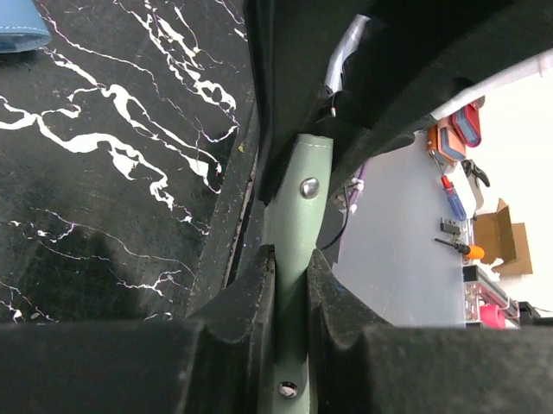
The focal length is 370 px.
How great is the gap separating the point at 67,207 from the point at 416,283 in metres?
0.46

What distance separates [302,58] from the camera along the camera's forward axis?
9.1cm

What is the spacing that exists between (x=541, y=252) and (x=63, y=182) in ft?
7.88

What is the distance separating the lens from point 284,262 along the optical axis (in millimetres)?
117

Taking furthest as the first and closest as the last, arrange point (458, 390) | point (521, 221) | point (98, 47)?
1. point (521, 221)
2. point (98, 47)
3. point (458, 390)

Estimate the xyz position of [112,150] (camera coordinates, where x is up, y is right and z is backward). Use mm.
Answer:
(38, -111, -260)

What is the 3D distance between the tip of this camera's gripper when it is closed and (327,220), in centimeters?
26.6

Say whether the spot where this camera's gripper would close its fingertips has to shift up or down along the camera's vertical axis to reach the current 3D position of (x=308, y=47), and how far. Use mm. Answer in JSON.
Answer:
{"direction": "up", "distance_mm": 57}

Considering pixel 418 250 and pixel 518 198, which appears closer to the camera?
pixel 418 250

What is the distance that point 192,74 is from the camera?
326 millimetres

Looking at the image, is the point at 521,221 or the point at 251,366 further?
the point at 521,221

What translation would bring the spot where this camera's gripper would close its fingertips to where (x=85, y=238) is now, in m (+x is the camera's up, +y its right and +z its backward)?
(0.000, -0.123, -0.084)

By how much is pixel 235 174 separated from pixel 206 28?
0.462 ft

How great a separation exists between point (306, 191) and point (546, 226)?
2461 mm

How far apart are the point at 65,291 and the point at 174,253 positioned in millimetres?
75

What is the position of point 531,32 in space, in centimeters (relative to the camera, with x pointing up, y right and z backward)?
(3.5, 5.1, -7.1)

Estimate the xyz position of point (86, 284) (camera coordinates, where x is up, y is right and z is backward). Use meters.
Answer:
(-0.046, -0.113, -0.228)

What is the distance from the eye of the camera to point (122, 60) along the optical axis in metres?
0.28

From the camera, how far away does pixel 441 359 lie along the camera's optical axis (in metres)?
0.03

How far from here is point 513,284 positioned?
2.00m

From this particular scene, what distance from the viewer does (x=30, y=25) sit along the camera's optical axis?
0.719ft

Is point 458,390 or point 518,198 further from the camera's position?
point 518,198

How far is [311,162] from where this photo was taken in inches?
4.41

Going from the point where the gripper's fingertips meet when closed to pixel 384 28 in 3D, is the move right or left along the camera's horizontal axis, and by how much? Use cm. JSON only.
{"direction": "right", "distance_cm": 2.3}

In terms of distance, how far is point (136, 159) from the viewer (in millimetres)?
270

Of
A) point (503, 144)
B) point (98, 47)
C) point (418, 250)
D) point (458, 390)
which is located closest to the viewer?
point (458, 390)
